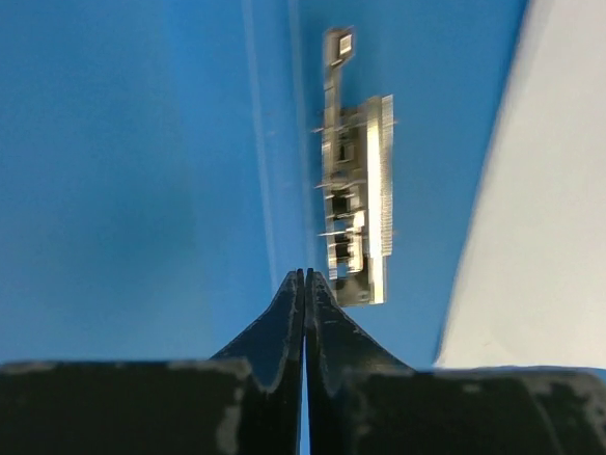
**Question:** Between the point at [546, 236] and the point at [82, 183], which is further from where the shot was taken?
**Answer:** The point at [546, 236].

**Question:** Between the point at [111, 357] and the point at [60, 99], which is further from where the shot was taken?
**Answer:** The point at [111, 357].

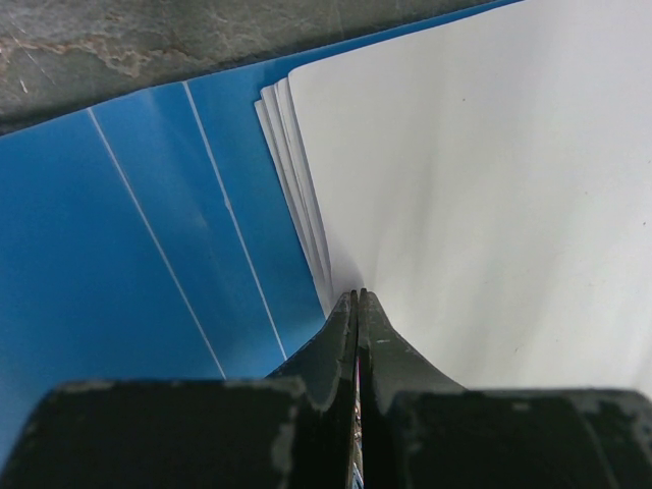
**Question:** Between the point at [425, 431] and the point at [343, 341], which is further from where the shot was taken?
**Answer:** The point at [343, 341].

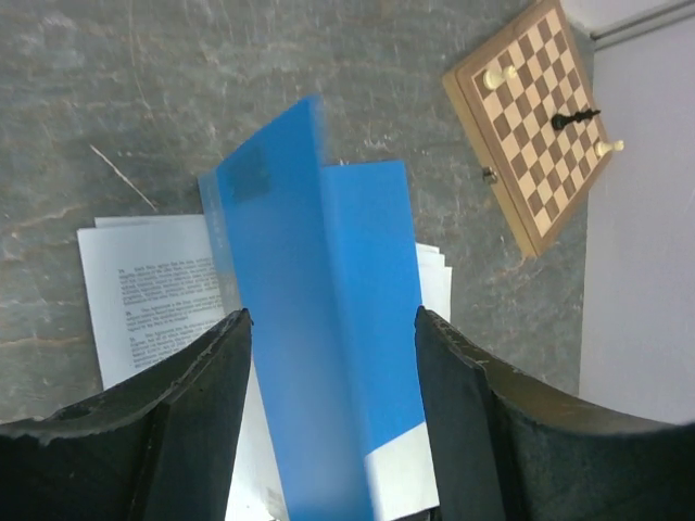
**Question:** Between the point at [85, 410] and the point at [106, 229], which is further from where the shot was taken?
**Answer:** The point at [106, 229].

